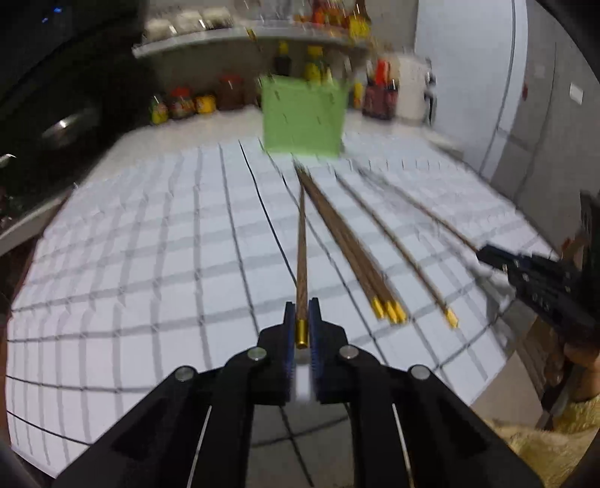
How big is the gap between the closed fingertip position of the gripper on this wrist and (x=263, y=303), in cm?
5.0

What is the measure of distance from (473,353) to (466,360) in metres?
0.013

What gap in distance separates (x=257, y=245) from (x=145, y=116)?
0.791 meters

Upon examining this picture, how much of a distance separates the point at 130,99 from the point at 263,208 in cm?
77.4

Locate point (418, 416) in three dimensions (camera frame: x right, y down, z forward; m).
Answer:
(0.033, 0.045, 0.046)

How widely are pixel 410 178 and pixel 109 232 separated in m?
0.454

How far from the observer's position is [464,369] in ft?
0.438

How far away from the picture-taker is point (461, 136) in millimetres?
645

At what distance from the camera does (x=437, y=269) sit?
0.207 metres

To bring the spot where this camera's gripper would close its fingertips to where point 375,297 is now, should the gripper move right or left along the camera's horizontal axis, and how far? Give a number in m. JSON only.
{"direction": "right", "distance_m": 0.062}

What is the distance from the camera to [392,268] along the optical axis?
20.3cm

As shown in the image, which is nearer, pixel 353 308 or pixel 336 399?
pixel 336 399

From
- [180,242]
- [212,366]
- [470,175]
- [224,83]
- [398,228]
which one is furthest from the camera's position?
[224,83]

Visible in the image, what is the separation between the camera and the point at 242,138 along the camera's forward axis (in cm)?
43.9

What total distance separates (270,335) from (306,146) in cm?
35.4

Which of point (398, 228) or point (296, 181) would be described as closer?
point (398, 228)

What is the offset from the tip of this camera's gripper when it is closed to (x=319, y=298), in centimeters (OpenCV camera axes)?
(1.6, 0.1, 4.8)

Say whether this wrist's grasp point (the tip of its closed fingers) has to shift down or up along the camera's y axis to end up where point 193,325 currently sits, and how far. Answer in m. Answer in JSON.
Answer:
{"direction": "down", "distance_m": 0.019}

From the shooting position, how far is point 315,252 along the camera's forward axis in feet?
0.702

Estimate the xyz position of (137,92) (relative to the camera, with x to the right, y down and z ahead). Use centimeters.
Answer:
(-56.2, -55.6, 50.1)

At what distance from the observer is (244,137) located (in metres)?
0.444

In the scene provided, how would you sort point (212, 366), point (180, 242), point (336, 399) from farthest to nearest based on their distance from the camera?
point (180, 242) → point (212, 366) → point (336, 399)

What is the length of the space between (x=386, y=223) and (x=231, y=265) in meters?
0.173

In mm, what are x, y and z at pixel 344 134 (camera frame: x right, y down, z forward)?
(107, -284, 493)

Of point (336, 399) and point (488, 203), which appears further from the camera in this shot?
point (488, 203)

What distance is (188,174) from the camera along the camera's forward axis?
0.313 meters

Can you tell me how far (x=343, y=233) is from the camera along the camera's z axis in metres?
0.228
